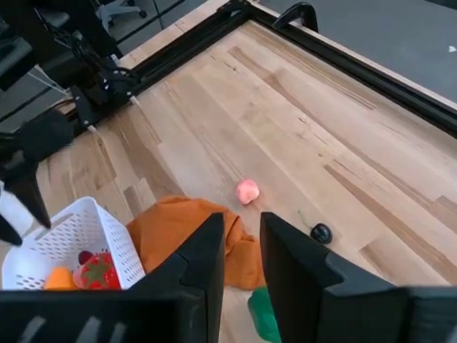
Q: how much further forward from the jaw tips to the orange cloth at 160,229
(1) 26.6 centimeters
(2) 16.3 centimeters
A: 1
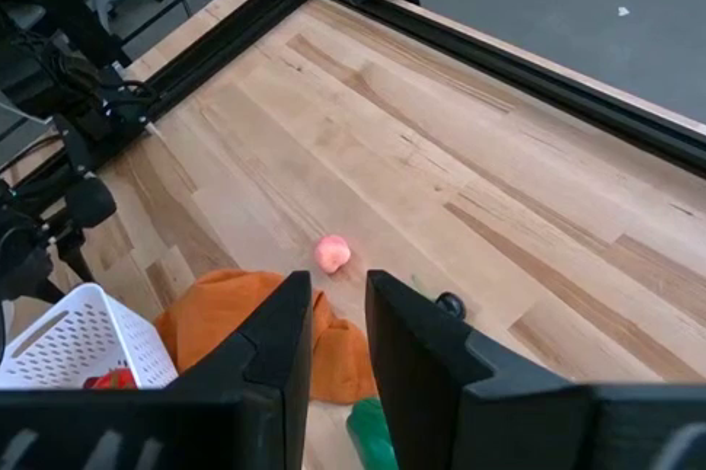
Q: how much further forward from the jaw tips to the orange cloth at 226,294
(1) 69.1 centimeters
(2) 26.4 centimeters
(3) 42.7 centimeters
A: 2
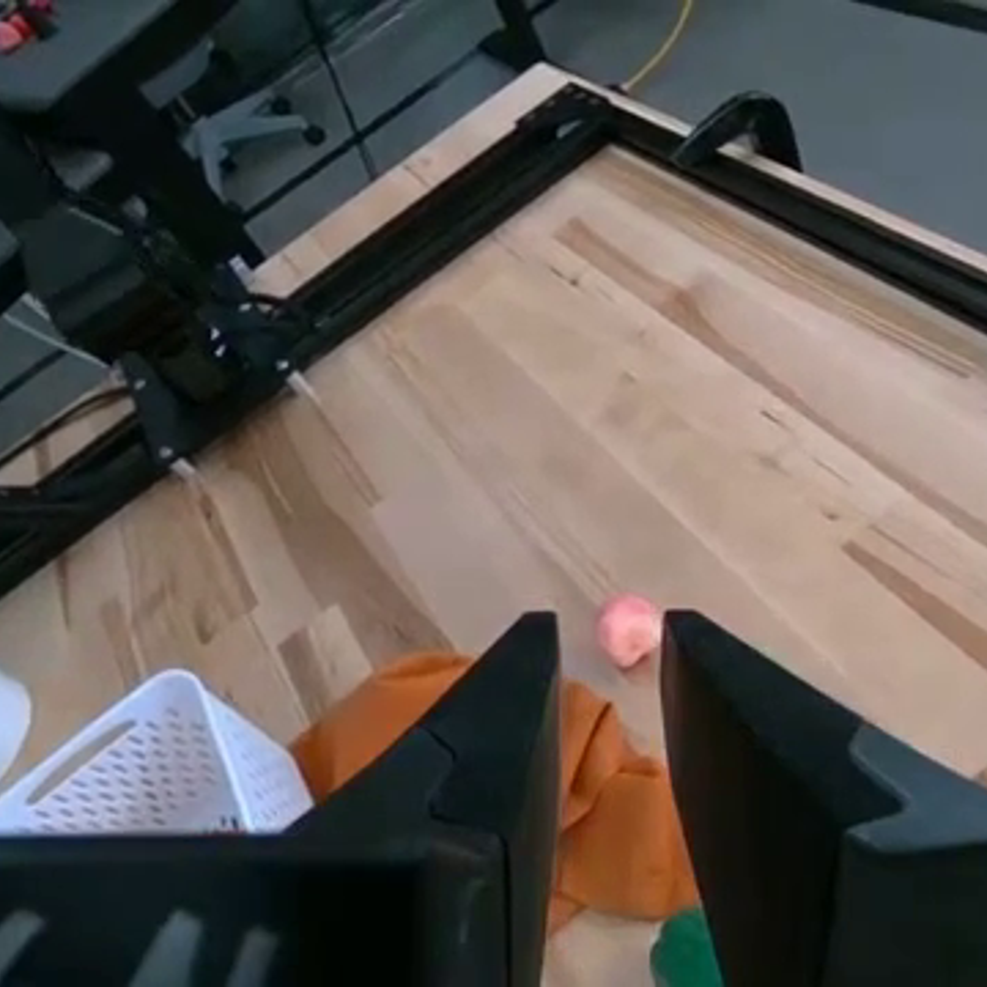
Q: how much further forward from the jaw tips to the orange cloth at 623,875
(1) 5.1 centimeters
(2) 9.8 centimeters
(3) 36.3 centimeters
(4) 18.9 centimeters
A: 4
